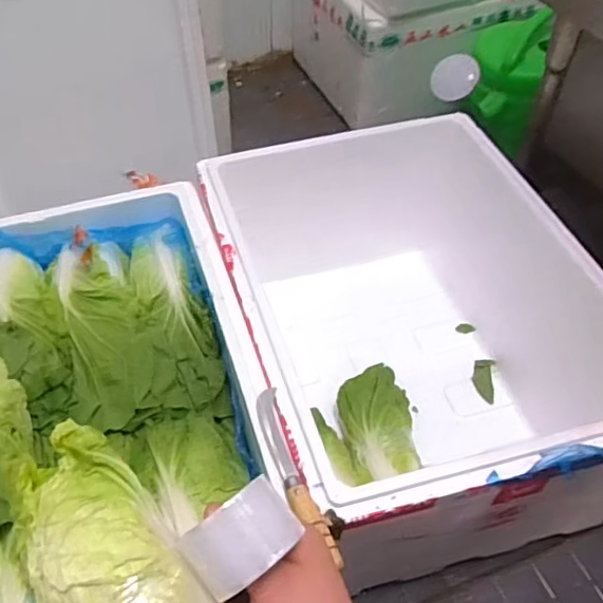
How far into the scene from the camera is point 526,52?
1265 mm

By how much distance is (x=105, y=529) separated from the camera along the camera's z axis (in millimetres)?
332

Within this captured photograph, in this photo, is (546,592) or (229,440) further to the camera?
(546,592)

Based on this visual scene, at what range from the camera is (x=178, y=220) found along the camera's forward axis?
2.847ft

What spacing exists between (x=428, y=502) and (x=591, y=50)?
65.4 centimetres

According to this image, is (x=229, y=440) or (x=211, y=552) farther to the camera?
(x=229, y=440)

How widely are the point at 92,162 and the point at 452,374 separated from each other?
71.8 cm

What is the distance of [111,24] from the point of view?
3.211ft

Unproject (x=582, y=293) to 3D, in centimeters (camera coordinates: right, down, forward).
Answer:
(36.5, -0.8, 85.9)

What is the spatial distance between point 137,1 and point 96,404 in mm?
644

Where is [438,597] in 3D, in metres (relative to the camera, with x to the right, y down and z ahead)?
(0.182, 0.398, 0.835)

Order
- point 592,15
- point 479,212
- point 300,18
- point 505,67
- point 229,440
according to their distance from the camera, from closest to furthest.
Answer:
point 229,440, point 592,15, point 479,212, point 505,67, point 300,18

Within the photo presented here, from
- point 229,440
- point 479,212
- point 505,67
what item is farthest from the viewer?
point 505,67

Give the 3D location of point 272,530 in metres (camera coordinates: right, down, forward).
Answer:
(-0.017, 0.131, 0.346)

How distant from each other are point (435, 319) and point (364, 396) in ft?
0.941

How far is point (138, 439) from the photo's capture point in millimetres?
714

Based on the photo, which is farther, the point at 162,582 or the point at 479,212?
the point at 479,212

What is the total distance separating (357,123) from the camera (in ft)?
4.918

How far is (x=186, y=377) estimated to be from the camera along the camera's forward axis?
793 mm

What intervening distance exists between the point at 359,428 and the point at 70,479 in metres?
0.601

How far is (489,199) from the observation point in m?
1.013

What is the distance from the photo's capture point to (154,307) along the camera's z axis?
820 millimetres

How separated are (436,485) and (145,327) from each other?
0.409 metres
